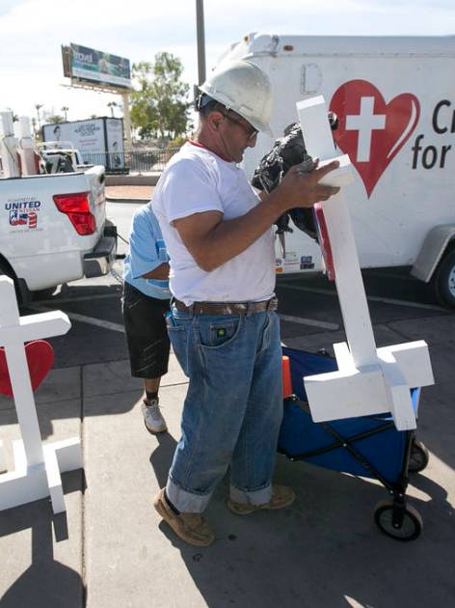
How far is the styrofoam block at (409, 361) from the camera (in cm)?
207.8
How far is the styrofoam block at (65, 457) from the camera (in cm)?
275.6
